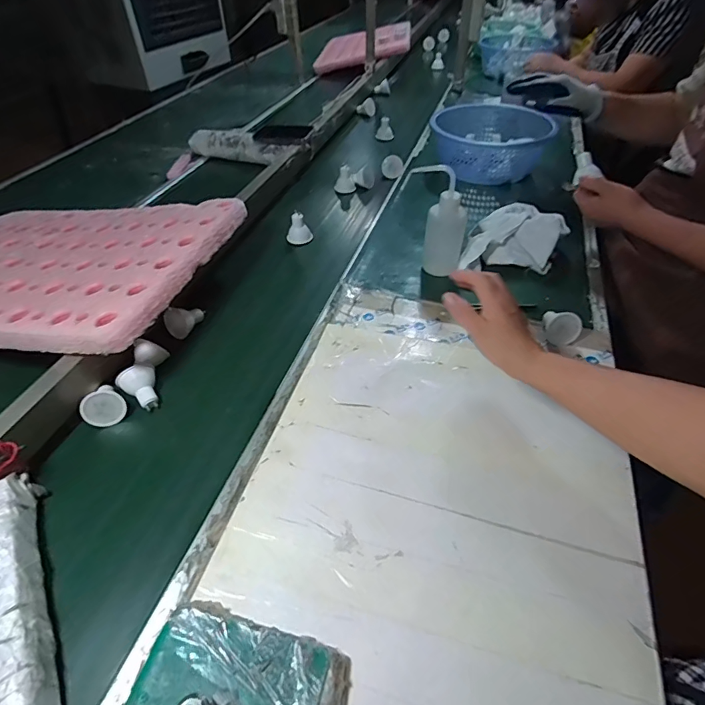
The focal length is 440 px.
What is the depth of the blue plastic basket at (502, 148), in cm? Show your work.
Endpoints: (431, 130), (558, 130)
True size: about 29.8 cm
Size in pixels = 558 - 431 = 127 px
Depth = focal length * true size / size in pixels = 440 * 29.8 / 127 = 103.2 cm
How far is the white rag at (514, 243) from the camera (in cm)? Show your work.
Endpoints: (474, 228), (568, 234)
True size: about 16.1 cm
Size in pixels = sqrt((568 - 474)^2 + (234 - 228)^2) = 94 px
Depth = focal length * true size / size in pixels = 440 * 16.1 / 94 = 75.4 cm
